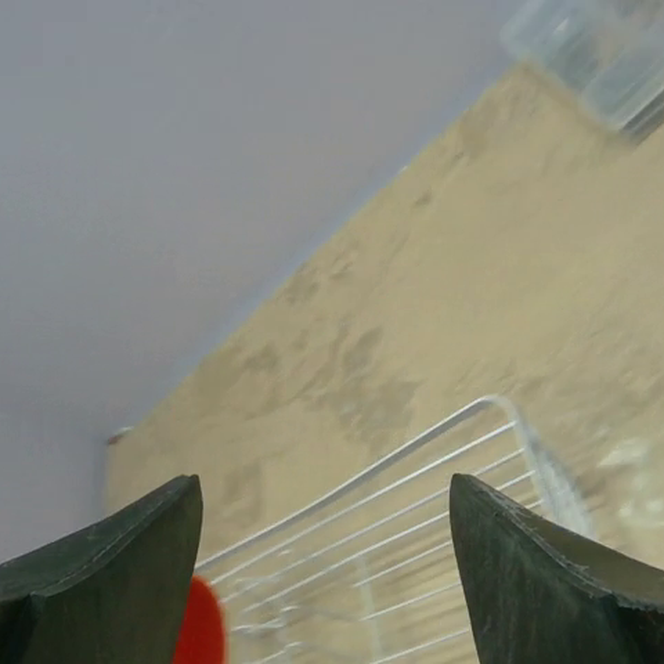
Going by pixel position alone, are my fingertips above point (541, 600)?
Yes.
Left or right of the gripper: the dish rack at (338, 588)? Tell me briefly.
Right!
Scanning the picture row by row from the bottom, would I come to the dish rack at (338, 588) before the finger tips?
Yes.
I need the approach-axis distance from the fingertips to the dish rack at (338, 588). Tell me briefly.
Around 16.5 centimetres forward.
